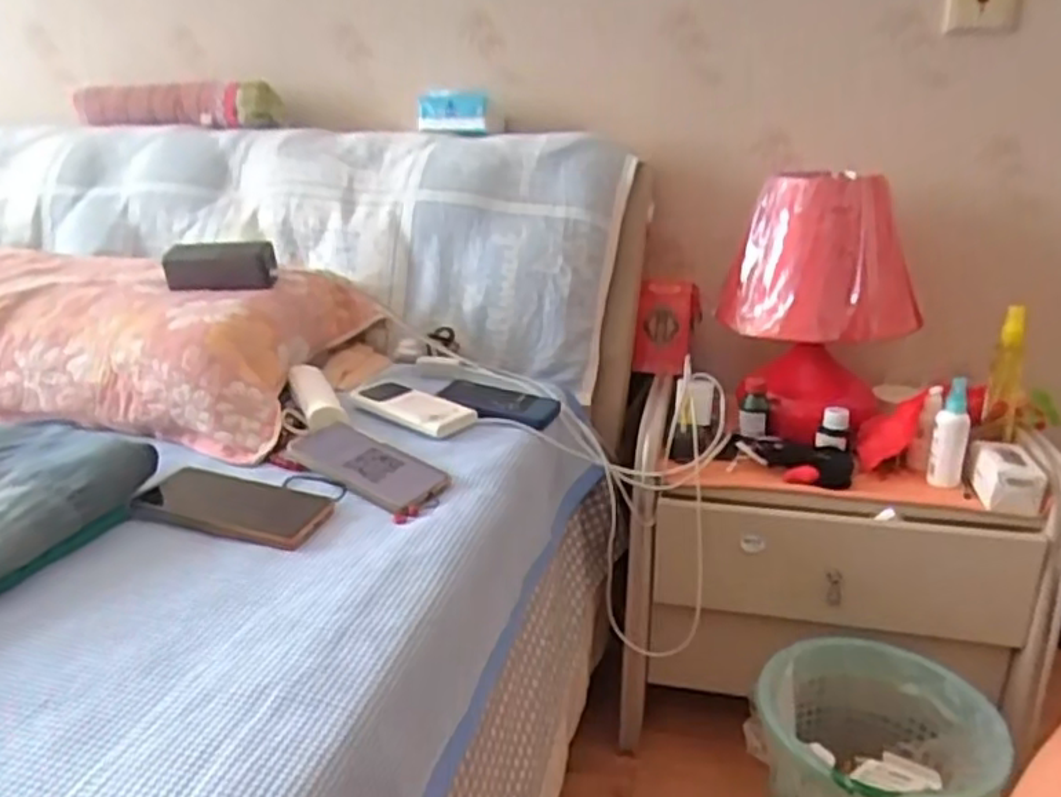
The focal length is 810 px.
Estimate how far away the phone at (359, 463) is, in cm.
81.4
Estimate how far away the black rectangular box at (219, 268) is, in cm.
101.0
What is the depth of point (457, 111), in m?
1.238
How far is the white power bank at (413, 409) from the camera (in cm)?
94.9
